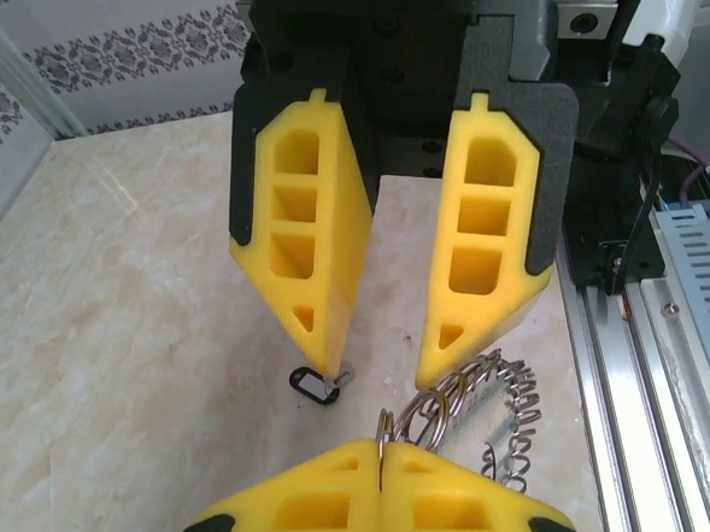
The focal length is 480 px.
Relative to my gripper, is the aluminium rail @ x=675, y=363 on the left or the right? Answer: Going by the photo, right.
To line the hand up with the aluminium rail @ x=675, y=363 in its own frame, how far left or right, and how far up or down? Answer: It's 8.4in to the right and 4.8in down in the gripper's frame.
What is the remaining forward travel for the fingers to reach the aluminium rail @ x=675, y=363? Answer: Around 8.5in to go.
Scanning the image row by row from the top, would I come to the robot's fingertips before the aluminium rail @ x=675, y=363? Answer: No.
